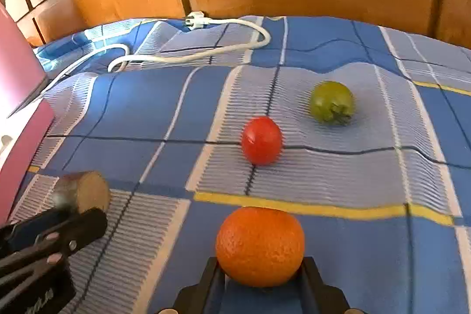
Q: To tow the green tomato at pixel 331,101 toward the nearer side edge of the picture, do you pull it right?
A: yes
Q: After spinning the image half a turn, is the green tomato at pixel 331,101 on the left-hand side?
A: yes
